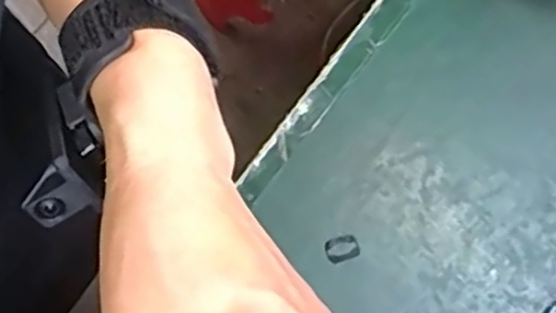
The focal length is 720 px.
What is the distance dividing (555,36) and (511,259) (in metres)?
0.11

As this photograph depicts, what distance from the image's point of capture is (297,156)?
327 millimetres

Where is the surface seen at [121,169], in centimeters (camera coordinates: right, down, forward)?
(-5.0, 0.4, 22.6)

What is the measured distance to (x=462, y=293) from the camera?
317mm

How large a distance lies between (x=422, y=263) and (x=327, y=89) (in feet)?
0.29

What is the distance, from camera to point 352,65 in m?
0.34

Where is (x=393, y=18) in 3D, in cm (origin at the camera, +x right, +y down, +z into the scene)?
(5.4, -6.5, 35.1)

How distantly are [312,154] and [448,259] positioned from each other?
0.07m

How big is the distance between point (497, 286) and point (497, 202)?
0.123 feet

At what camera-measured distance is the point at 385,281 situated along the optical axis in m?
0.31

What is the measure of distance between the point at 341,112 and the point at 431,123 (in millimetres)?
41

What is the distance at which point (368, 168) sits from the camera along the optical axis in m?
0.33

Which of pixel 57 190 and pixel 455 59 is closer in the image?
pixel 57 190

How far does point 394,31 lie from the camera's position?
35.0 cm

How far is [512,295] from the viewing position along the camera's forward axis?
319 mm

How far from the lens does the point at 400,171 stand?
329 millimetres

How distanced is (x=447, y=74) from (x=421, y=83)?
0.046 feet

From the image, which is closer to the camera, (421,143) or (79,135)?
(79,135)

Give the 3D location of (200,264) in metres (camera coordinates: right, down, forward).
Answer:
(-0.023, 0.031, 0.206)

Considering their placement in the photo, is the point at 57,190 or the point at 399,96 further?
the point at 399,96

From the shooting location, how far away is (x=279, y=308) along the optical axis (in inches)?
7.96
